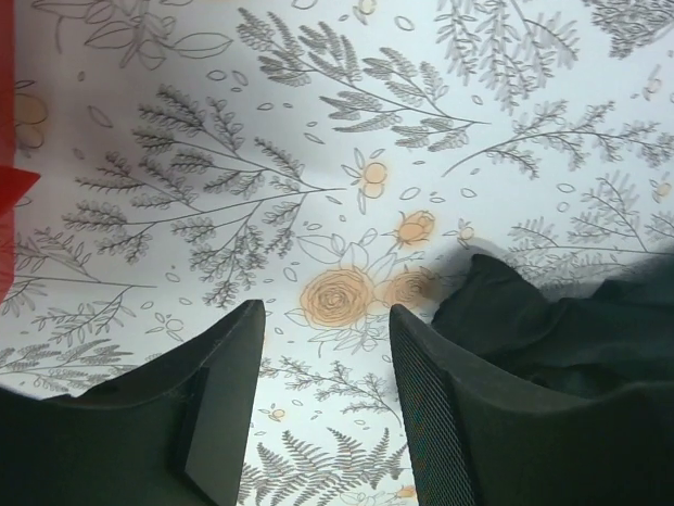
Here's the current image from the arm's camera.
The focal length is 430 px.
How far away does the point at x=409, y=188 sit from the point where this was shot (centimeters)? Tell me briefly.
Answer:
The distance from the camera to the point at x=409, y=188 is 20.4 centimeters.
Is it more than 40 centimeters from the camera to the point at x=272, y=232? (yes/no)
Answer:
No.
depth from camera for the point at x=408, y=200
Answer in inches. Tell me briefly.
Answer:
The estimated depth of the point at x=408, y=200 from the camera is 8.2 inches.
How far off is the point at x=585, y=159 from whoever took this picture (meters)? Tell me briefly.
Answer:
The point at x=585, y=159 sits 0.217 meters from the camera.
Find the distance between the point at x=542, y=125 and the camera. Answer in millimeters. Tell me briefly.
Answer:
Relative to the camera, the point at x=542, y=125 sits at a depth of 202 millimeters.
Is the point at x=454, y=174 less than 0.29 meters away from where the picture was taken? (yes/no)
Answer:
Yes.
